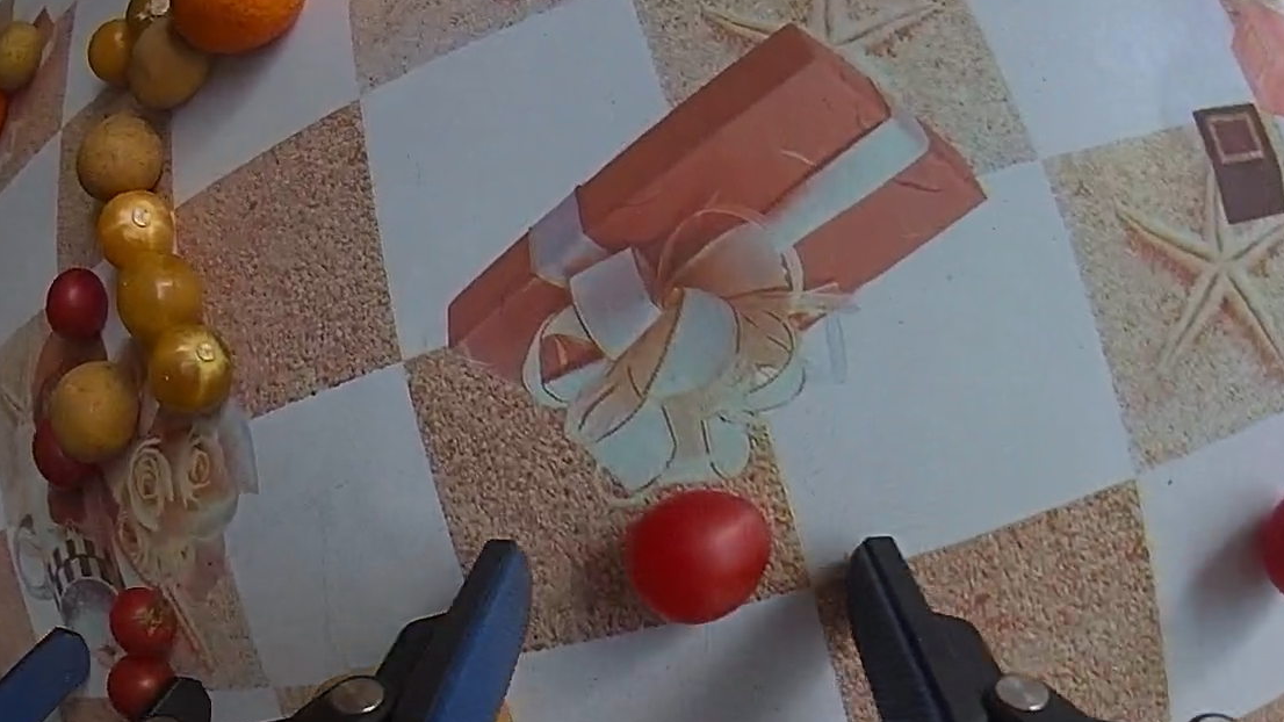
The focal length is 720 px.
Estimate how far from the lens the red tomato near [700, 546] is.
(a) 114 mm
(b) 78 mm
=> (a) 114 mm
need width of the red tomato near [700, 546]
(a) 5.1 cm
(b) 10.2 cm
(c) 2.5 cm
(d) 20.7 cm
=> (c) 2.5 cm
